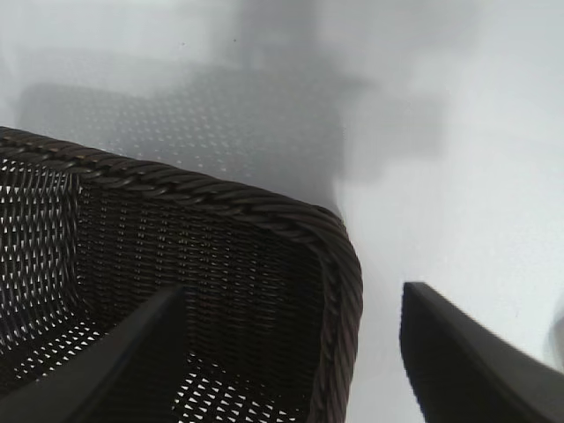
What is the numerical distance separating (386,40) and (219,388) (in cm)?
24.7

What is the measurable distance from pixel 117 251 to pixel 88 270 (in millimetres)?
33

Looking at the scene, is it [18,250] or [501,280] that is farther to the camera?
[18,250]

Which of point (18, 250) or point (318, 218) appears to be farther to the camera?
point (18, 250)

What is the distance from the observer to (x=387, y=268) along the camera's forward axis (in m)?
0.27

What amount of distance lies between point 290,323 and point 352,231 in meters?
0.07

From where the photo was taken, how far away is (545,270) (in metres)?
0.24

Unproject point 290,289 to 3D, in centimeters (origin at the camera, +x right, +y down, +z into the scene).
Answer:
(0.4, 5.7, 29.2)

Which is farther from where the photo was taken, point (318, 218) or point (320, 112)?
point (320, 112)

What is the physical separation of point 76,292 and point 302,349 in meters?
0.19

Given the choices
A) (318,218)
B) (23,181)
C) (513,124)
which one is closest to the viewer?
(318,218)

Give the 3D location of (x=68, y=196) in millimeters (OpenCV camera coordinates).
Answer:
(-165, -4, 348)

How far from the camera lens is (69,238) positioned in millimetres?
351

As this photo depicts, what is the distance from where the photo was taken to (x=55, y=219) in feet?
1.14

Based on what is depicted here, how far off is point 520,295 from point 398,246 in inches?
2.69

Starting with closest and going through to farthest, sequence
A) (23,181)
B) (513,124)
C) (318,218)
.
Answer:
(318,218) < (513,124) < (23,181)

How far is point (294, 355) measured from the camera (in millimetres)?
292

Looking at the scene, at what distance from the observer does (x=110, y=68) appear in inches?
13.34

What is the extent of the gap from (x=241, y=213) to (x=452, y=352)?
111 millimetres

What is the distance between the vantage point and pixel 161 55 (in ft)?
1.06

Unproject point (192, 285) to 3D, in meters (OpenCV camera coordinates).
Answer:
(-0.065, 0.059, 0.318)

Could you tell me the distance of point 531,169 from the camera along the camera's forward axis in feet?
0.80

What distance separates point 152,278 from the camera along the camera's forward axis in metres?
0.33
